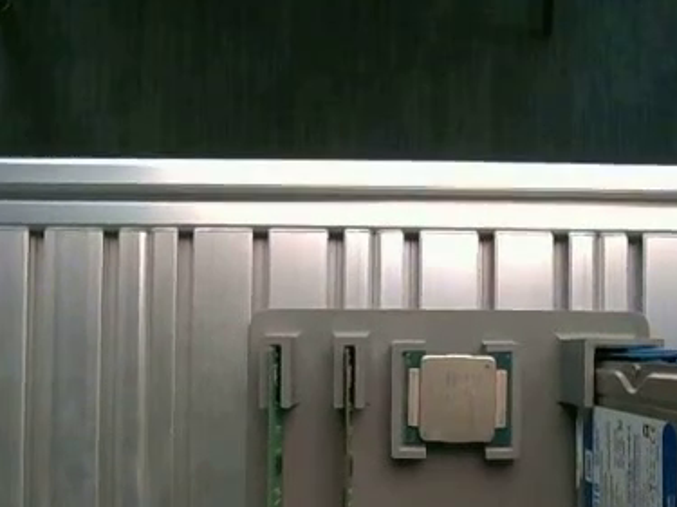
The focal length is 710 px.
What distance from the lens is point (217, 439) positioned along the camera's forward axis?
36.6 centimetres

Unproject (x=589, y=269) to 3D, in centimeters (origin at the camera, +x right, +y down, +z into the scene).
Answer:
(13.3, 0.9, 37.4)

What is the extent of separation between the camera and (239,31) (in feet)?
4.201

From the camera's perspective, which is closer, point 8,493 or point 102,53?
point 8,493

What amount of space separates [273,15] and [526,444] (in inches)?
42.54

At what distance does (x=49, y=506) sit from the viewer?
1.195 ft

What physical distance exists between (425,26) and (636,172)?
38.00 inches

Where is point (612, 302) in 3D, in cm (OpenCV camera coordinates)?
(14.6, 2.6, 37.1)

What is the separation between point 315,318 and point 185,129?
948mm

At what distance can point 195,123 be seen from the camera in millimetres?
1252

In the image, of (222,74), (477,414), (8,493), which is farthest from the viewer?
(222,74)

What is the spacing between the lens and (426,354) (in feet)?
1.155

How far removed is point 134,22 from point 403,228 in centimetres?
105.4

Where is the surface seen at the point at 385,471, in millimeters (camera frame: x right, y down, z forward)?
(24, 112, 353)

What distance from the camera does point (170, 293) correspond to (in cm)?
38.0

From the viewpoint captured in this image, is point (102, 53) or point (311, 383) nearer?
point (311, 383)

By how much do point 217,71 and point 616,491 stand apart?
3.637ft

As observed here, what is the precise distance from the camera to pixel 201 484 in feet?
1.190

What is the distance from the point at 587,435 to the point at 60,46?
3.952ft

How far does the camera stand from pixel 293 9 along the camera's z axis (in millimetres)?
1287

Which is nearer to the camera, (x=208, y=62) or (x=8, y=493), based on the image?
(x=8, y=493)

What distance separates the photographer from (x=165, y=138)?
1.248 metres

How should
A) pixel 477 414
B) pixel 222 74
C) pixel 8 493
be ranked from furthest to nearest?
pixel 222 74 → pixel 8 493 → pixel 477 414
